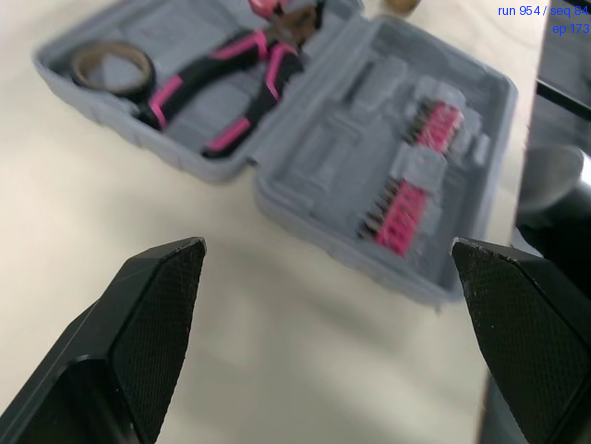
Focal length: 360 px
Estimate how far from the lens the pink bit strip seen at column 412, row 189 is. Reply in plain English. Its depth is about 7.9 inches.
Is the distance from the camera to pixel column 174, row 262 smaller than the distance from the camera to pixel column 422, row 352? Yes
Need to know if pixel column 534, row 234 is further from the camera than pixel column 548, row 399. Yes
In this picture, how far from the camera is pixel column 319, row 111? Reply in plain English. The camera is 8.5 inches from pixel column 319, row 111.
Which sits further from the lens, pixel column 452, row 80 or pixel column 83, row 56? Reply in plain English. Pixel column 452, row 80 is farther.
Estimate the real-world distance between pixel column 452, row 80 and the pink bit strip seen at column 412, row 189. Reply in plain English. Roughly 4.9 inches in a straight line.
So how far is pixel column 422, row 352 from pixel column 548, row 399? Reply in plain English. Roughly 4.5 inches in a straight line.
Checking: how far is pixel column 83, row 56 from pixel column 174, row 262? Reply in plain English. roughly 6.9 inches
